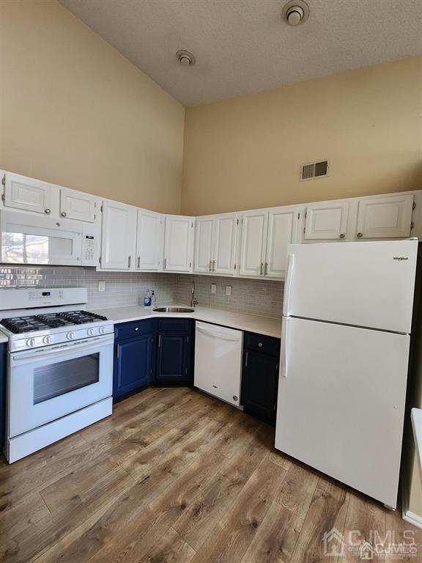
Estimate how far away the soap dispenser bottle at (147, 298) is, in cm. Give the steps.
Opposite edges: (147, 290), (147, 306)
Real span ≈ 22.3 cm
Span in the image = 306 - 290 = 16 px
Focal length ≈ 250 px
Depth = focal length * real span / span in the image = 250 * 22.3 / 16 = 348.4 cm
